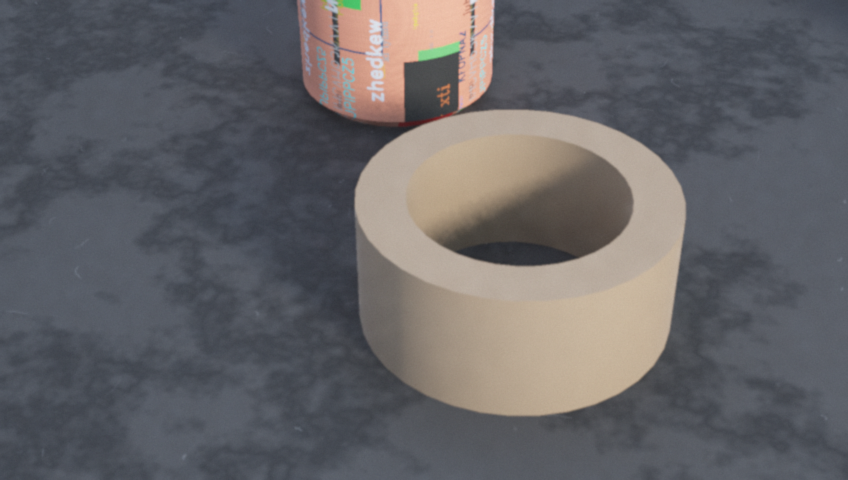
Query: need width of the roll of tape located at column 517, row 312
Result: For the roll of tape located at column 517, row 312, the width is 10.4 cm.
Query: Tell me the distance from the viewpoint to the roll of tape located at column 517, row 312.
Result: The z-distance from the camera to the roll of tape located at column 517, row 312 is 39.4 cm.
